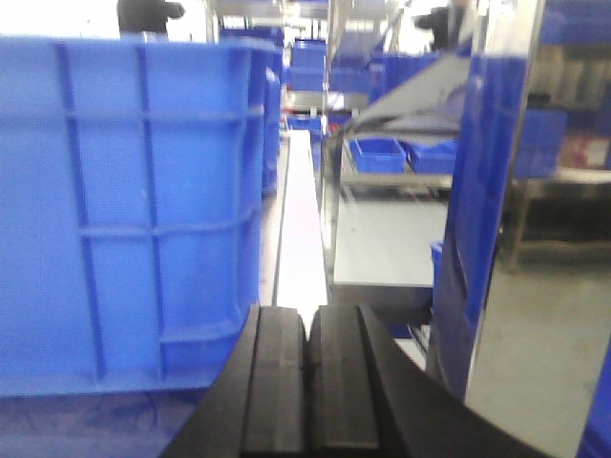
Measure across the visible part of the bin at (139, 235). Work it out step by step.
Real span: about 15.4 cm
Edge pixels: (139, 39), (139, 390)
Span in the image = 390 - 39 = 351 px
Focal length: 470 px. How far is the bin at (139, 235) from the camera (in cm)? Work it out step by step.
Depth = focal length * real span / span in the image = 470 * 15.4 / 351 = 20.6 cm
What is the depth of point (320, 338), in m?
0.097
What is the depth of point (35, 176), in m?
0.193
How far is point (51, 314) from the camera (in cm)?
21.2
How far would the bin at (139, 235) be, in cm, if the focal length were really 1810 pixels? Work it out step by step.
Depth = focal length * real span / span in the image = 1810 * 15.4 / 351 = 79.4 cm
